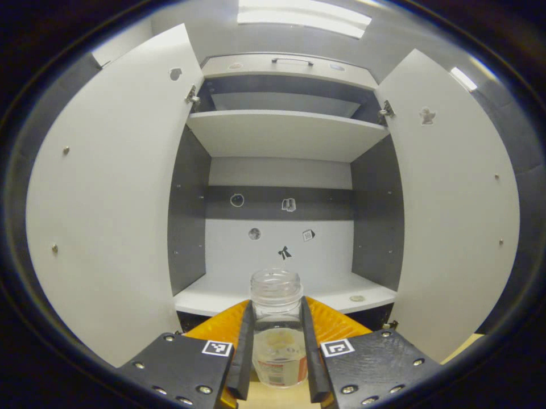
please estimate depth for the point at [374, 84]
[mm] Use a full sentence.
Seen from the camera, the point at [374, 84] lies at a depth of 364 mm.

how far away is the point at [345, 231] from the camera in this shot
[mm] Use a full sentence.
The point at [345, 231] has a depth from the camera of 589 mm.

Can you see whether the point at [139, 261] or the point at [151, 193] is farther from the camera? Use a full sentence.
Of the point at [139, 261] and the point at [151, 193], the one farther from the camera is the point at [151, 193].

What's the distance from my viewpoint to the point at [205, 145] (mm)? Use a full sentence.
From the lens, the point at [205, 145] is about 506 mm away.

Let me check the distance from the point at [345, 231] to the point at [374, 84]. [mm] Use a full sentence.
The Euclidean distance from the point at [345, 231] to the point at [374, 84] measures 566 mm.

